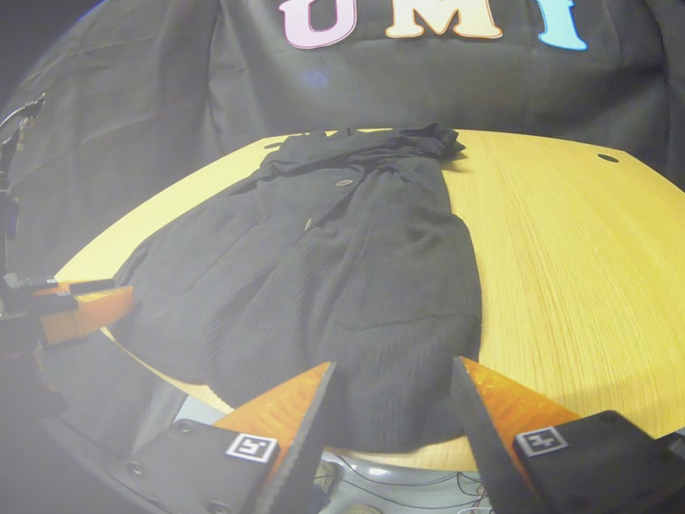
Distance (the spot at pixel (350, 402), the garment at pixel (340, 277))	9.6 cm
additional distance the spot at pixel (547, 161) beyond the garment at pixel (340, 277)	19.2 cm
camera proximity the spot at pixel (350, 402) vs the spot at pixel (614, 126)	the spot at pixel (350, 402)
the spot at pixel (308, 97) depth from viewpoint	83.2 cm
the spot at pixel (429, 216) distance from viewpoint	25.4 cm
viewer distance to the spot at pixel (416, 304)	17.2 cm
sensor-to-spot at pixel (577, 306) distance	14.8 cm
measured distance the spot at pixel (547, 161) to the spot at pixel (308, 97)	75.9 cm
